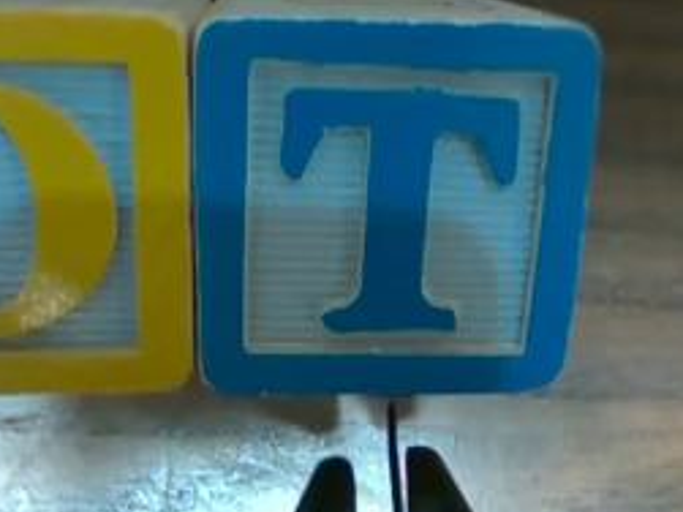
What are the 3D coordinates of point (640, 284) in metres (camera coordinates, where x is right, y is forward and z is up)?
(0.036, 0.105, -0.003)

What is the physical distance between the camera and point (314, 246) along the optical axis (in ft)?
0.222

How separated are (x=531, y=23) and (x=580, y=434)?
0.064m

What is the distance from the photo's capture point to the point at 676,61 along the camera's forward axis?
96 millimetres

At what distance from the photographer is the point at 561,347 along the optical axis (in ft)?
0.237

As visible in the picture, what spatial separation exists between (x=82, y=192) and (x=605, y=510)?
0.083 m

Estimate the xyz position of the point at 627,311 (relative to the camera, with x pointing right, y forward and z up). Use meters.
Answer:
(0.034, 0.106, -0.007)

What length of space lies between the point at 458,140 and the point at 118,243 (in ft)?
0.087

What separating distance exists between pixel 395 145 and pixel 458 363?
19 mm

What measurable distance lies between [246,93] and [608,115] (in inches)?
1.97

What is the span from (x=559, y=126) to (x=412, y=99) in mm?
11

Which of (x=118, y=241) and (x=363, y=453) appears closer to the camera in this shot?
(x=118, y=241)

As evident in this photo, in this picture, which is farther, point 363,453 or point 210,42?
point 363,453

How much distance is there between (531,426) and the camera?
0.110 meters

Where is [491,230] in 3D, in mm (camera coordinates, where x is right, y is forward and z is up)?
(12, 69, 2)

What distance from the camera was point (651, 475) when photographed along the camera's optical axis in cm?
11.4

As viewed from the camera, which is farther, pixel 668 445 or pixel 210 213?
pixel 668 445

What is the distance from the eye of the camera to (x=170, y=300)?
6.8cm

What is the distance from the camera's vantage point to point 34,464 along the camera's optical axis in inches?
4.21

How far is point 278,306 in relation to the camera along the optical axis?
69mm

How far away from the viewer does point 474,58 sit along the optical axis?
0.208ft
